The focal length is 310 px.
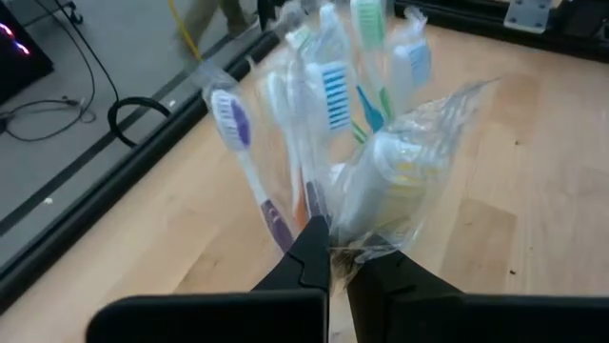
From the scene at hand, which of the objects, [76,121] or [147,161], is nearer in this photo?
[147,161]

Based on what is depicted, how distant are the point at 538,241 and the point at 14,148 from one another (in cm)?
210.1

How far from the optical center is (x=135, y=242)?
0.279 metres

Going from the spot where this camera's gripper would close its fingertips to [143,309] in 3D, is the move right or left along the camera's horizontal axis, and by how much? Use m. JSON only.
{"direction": "left", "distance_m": 0.029}

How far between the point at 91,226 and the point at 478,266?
13.67 inches

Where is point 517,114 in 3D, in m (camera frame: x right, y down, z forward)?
(0.239, -0.068, 0.348)

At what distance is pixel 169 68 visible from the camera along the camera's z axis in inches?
72.77

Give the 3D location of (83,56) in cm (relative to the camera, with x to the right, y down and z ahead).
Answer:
(-144.3, -76.1, 196.6)

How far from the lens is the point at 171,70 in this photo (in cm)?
183.4

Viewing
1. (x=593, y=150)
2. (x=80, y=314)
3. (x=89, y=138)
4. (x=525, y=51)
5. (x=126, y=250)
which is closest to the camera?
(x=80, y=314)

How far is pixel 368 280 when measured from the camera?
70mm

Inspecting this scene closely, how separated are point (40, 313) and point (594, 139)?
54.4cm

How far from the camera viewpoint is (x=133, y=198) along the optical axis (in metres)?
0.306

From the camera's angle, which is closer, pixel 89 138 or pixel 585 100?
pixel 585 100

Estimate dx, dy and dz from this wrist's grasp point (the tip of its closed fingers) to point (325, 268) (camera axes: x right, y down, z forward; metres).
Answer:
(-0.006, 0.002, -0.040)

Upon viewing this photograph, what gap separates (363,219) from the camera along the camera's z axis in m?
0.097

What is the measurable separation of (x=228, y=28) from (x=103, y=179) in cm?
206.6

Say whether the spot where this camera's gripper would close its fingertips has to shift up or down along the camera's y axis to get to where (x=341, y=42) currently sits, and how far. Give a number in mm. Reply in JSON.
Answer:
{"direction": "up", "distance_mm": 89}

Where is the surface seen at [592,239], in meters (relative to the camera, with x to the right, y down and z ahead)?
(0.243, 0.055, 0.260)

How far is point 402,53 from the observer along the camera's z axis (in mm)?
136

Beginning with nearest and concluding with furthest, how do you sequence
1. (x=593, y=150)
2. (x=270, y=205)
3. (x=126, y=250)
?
(x=270, y=205)
(x=126, y=250)
(x=593, y=150)

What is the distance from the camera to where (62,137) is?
155.2cm

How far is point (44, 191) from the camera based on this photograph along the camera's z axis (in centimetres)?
136.8

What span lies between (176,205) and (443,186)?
0.261 meters

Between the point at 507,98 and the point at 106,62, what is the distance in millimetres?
2252

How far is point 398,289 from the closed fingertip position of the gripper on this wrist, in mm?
50

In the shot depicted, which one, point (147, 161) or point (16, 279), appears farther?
point (147, 161)
